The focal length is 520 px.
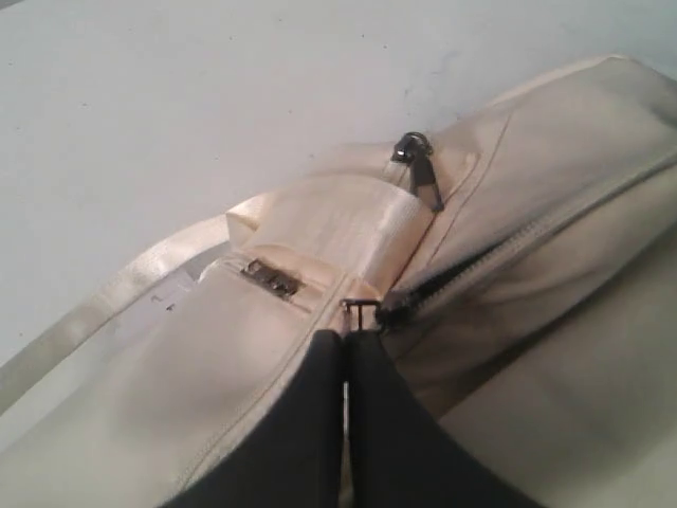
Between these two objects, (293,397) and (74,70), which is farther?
(74,70)

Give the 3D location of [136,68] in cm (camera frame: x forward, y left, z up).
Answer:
(41.8, 16.0, 12.9)

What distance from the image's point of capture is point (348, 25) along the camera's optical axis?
471 mm

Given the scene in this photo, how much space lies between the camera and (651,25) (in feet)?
1.729

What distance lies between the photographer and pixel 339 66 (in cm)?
44.5

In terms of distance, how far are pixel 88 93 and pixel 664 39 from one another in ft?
1.751

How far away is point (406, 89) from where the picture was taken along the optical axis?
44.2 centimetres

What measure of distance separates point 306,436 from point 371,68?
0.411 metres

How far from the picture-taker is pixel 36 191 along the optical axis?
0.364 metres

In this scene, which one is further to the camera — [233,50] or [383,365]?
[233,50]

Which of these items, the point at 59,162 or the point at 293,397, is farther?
the point at 59,162

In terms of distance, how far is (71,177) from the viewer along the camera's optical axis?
0.371 meters

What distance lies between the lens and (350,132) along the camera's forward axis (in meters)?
0.411

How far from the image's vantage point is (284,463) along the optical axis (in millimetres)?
69

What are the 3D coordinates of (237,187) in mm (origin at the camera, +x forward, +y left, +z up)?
(372, 71, 31)

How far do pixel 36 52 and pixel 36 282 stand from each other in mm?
205

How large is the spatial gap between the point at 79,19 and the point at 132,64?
0.070 meters
